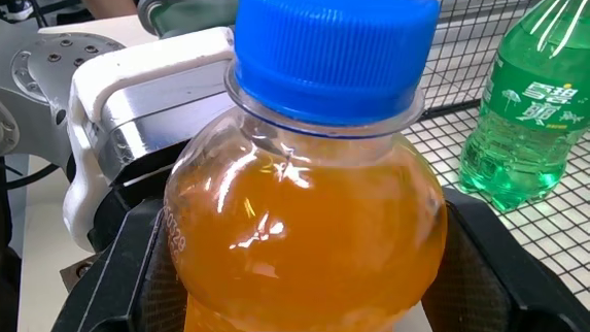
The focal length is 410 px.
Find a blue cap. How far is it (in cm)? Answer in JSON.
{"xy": [335, 30], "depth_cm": 5.1}
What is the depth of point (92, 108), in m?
0.100
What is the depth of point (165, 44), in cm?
10.5
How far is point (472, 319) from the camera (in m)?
0.069
